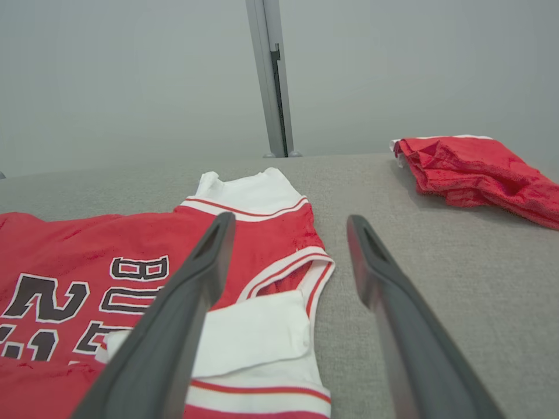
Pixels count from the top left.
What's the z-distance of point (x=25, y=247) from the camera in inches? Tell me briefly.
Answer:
Approximately 12.4 in.
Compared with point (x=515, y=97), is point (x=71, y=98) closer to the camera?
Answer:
no
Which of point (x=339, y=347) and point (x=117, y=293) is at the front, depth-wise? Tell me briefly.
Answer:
Point (x=339, y=347) is closer.
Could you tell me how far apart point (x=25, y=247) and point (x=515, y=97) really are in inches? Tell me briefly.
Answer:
approx 35.9 in
